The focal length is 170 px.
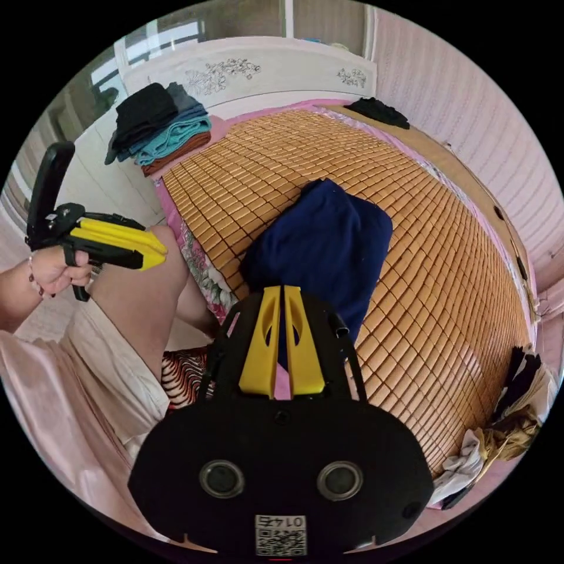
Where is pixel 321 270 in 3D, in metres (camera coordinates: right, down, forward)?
(0.056, -0.027, 0.245)

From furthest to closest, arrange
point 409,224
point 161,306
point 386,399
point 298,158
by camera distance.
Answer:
1. point 298,158
2. point 409,224
3. point 161,306
4. point 386,399

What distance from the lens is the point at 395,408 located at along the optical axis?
193 millimetres

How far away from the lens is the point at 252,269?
10.02 inches

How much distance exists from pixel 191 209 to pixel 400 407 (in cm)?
58.9

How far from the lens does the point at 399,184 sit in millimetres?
367

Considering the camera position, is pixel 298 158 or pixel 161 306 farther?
pixel 298 158

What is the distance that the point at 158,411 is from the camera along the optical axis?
0.517 ft

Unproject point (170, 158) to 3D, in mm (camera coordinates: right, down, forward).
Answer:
(-376, -430, 370)

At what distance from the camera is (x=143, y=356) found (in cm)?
17.9

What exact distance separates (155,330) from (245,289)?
0.565ft

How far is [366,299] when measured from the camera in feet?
0.74

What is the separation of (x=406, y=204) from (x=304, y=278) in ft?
1.25

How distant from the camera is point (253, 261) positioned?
0.829 feet

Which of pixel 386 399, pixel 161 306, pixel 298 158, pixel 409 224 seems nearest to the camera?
pixel 386 399

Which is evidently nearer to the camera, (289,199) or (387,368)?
(387,368)

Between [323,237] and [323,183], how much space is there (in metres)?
0.14

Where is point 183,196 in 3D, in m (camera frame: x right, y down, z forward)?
(-0.270, -0.246, 0.356)

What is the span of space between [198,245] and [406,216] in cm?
49.2

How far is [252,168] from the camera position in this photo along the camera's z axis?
1.230 ft

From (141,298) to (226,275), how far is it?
158 millimetres

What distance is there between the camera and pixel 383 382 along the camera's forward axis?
212mm

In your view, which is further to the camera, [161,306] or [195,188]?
[195,188]
